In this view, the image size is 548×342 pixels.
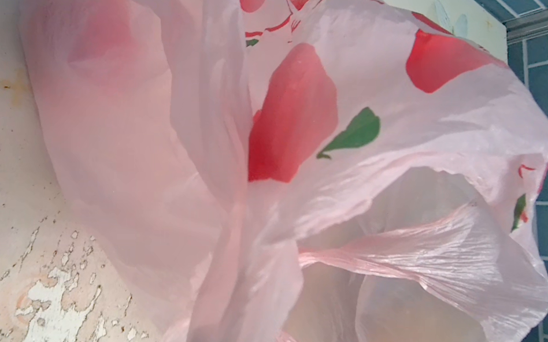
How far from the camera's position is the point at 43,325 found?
24.2cm

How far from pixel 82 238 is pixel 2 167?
71 millimetres

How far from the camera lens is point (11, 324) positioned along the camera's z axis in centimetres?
22.8

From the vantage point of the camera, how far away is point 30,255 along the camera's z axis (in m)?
0.237

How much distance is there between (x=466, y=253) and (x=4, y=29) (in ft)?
0.964

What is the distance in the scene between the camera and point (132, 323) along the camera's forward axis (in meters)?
0.287

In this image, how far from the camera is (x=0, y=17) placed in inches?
8.84

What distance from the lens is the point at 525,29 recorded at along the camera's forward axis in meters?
0.868

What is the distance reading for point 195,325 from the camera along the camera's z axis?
8.7 cm

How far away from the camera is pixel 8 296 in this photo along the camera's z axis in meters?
0.228

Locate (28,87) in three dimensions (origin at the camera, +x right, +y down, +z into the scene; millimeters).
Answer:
(-168, -53, 237)

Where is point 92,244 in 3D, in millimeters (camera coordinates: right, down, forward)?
(-132, 51, 266)

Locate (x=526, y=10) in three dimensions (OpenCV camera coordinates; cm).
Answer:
(47.4, -29.3, 84.8)

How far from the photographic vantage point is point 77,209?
25.4cm
